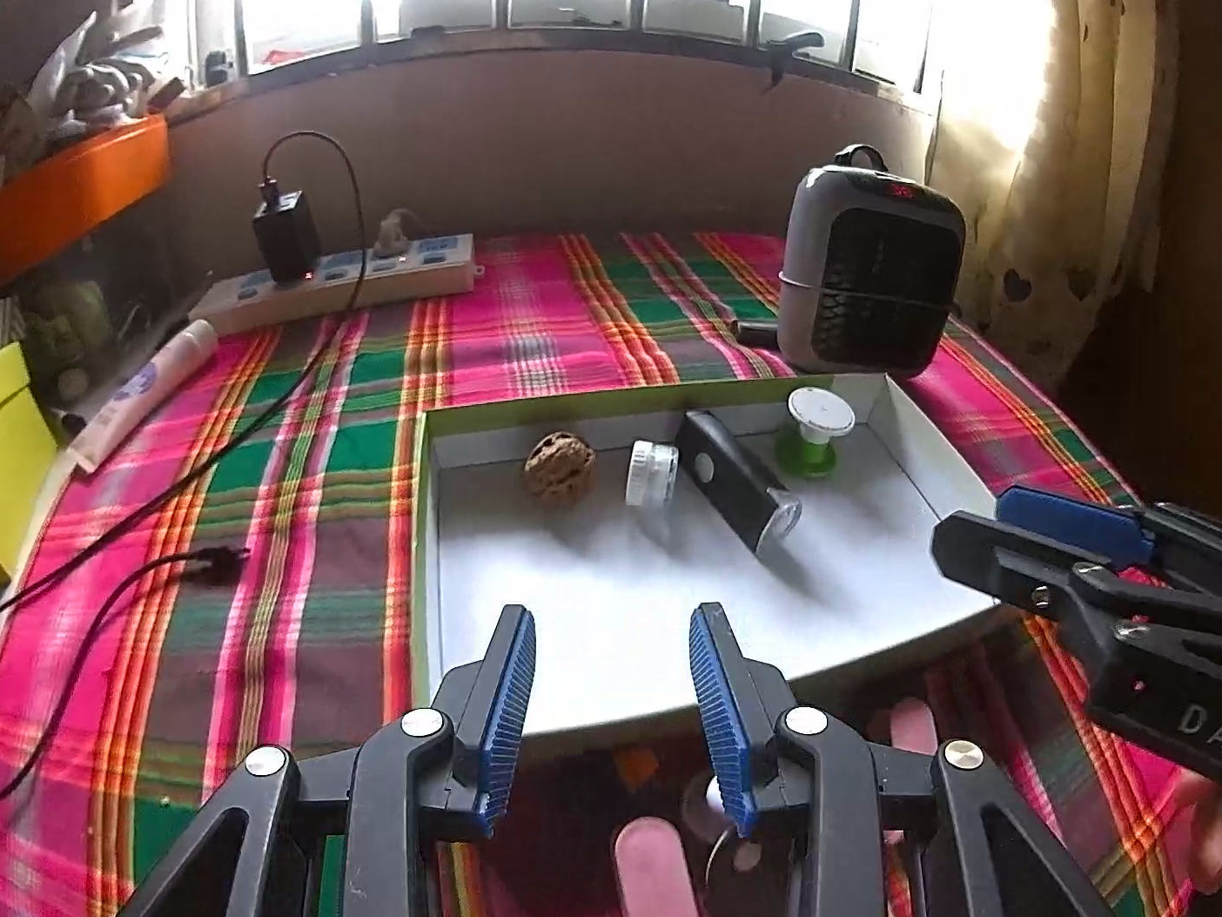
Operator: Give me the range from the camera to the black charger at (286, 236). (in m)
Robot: 0.328m
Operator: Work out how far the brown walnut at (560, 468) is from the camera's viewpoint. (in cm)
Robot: 21.5cm
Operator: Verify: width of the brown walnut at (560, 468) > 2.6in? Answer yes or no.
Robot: No
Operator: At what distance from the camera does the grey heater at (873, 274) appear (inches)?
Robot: 10.5in
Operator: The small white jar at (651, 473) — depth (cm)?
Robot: 21.7cm
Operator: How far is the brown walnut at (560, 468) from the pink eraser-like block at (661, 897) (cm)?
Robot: 15.9cm
